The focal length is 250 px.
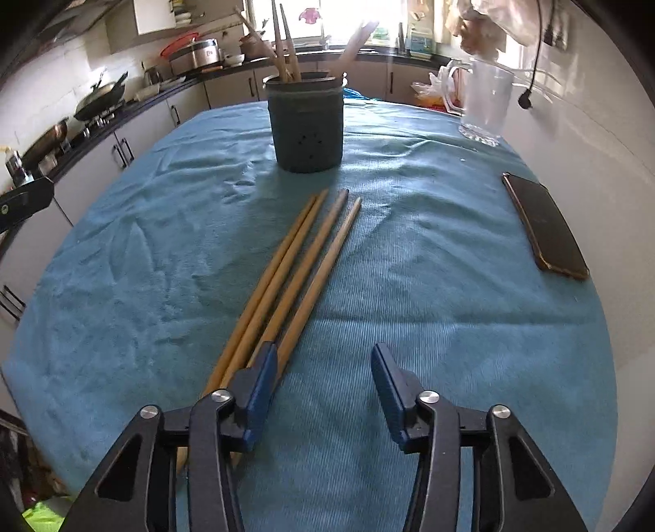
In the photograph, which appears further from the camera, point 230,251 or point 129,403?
point 230,251

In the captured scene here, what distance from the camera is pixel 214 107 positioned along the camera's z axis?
1.227 m

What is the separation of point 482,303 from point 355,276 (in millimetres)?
93

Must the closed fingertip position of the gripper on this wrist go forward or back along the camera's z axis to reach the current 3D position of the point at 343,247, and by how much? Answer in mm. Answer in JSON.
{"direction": "forward", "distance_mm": 54}

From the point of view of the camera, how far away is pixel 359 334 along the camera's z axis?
14.4cm

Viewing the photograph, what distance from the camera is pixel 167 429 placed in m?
0.061

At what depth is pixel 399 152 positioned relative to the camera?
27.3 centimetres

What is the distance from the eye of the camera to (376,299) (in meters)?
0.158

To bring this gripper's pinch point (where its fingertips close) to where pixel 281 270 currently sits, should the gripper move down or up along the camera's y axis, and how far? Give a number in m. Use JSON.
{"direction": "up", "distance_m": 0.045}

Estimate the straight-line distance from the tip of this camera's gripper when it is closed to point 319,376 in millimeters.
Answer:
15

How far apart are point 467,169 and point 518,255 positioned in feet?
0.466

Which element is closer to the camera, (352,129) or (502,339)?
(502,339)

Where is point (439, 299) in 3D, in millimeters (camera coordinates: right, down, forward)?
(77, 11, 155)

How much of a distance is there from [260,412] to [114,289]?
0.197 metres

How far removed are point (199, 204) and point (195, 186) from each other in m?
0.044

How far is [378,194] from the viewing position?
8.69 inches

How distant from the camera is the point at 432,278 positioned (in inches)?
6.50

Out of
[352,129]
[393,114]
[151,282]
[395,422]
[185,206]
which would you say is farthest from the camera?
[393,114]

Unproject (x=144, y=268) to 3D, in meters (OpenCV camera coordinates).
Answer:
(-0.159, -0.013, 0.183)

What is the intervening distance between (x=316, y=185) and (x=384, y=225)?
82mm

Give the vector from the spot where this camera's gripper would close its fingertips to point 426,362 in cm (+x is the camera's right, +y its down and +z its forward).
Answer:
(5.8, 0.9, 0.2)

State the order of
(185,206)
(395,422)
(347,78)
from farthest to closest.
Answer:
(347,78) → (185,206) → (395,422)

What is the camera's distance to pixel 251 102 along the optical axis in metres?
1.194

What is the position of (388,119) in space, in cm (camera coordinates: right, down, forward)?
(11.2, -27.8, 35.3)

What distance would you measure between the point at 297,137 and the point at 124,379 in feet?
0.833

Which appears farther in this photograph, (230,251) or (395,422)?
(230,251)

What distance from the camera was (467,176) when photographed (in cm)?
24.4
